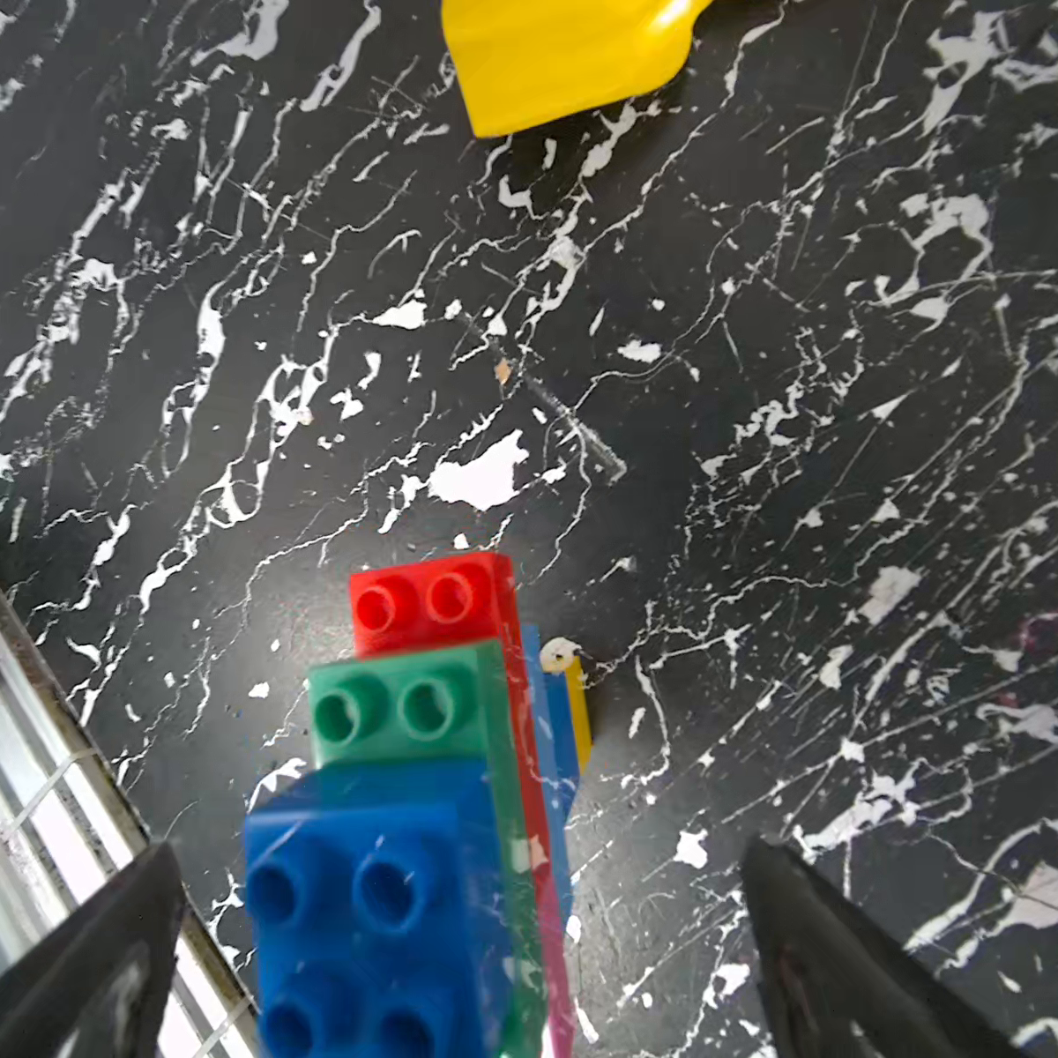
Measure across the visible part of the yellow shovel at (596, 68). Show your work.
Real size ≈ 8.1 cm
Endpoints: (457, 68), (680, 68)
Apparent size = 680 − 457 = 223 px
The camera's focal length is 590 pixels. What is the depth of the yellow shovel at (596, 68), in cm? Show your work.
Distance = focal length × real size ÷ apparent size = 590 × 8.1 ÷ 223 = 21.4 cm
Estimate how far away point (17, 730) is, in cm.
30.2
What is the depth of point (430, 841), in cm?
7.8
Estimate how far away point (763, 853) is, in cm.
9.5
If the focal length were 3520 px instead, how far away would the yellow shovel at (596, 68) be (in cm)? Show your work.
Distance = focal length × real size ÷ apparent size = 3520 × 8.1 ÷ 223 = 127.9 cm
